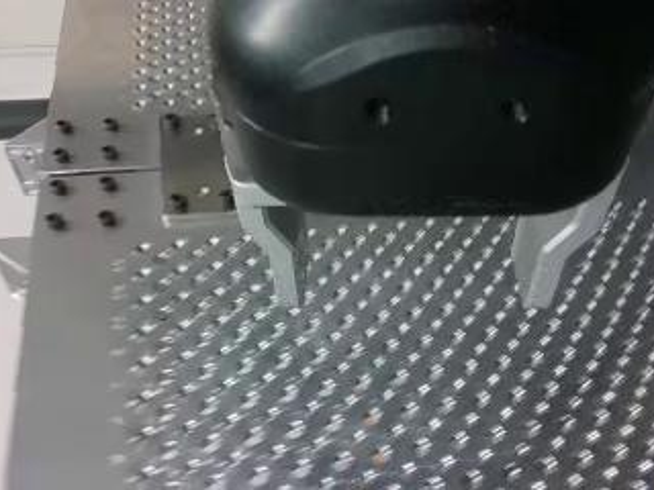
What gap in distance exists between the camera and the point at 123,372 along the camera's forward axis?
1.067ft

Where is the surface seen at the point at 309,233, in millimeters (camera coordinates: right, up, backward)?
(-11, 7, -395)

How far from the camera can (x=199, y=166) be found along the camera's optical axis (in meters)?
0.423

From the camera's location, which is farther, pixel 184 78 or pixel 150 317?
pixel 184 78

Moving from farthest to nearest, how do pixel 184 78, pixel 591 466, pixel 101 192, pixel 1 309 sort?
pixel 184 78
pixel 101 192
pixel 1 309
pixel 591 466

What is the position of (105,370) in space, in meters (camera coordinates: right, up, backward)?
(-0.113, -0.065, -0.326)

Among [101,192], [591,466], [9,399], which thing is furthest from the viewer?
[101,192]

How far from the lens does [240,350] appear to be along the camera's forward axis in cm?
33.8

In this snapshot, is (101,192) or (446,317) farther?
(101,192)

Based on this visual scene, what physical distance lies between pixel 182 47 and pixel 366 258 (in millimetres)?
259

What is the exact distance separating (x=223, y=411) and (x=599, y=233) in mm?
272

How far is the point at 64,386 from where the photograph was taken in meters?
0.319

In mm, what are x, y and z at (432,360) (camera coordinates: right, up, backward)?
(58, -64, -339)

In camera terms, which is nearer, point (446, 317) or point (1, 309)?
point (446, 317)

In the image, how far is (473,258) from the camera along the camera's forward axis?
39.0 cm

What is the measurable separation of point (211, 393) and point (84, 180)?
0.588ft

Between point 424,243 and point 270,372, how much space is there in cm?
13.2

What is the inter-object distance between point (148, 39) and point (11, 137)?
13.2 cm

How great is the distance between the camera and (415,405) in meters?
0.320

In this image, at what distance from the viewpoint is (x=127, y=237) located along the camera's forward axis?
1.263ft

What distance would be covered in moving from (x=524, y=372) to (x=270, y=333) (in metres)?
0.143

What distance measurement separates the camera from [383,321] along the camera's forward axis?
359 mm

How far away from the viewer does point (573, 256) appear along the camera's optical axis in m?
0.397
